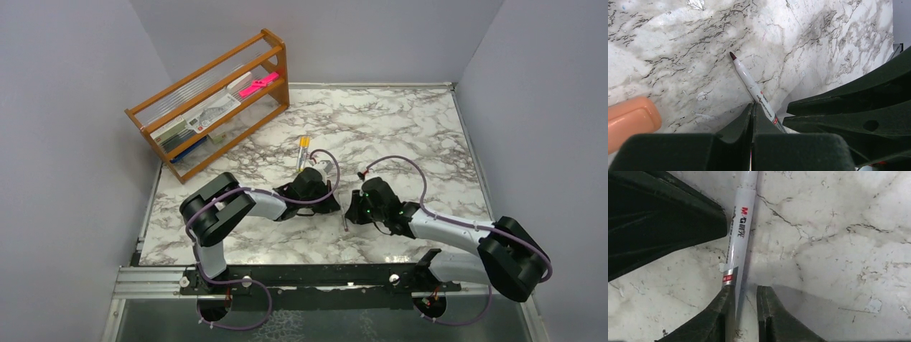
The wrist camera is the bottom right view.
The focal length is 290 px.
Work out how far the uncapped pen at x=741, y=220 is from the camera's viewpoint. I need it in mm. 147 mm.
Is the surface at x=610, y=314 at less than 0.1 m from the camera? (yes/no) No.
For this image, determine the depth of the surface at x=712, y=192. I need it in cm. 15.9 cm.
